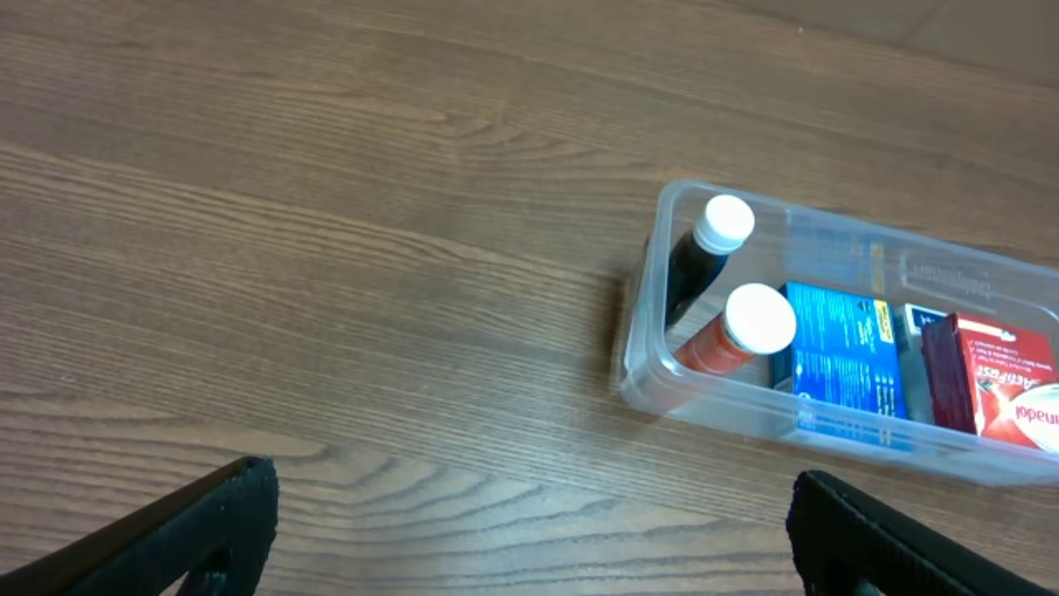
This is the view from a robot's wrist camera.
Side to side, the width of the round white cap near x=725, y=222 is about 2.8 cm.
